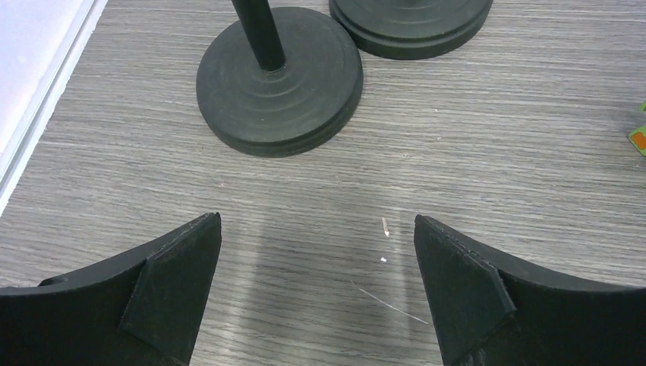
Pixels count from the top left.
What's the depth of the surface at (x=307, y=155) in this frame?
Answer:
About 20.1 cm from the camera.
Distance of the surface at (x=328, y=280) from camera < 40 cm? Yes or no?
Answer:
yes
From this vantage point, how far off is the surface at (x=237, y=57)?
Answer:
Depth: 21.0 cm.
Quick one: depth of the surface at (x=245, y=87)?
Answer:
The camera is 20.2 cm from the surface at (x=245, y=87).
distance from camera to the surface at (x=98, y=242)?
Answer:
I'd say 19.7 cm.
